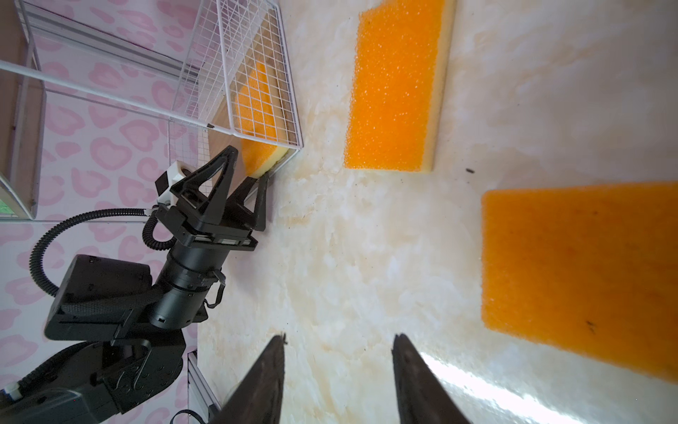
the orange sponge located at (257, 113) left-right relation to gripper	left
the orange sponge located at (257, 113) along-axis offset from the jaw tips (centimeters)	24.4
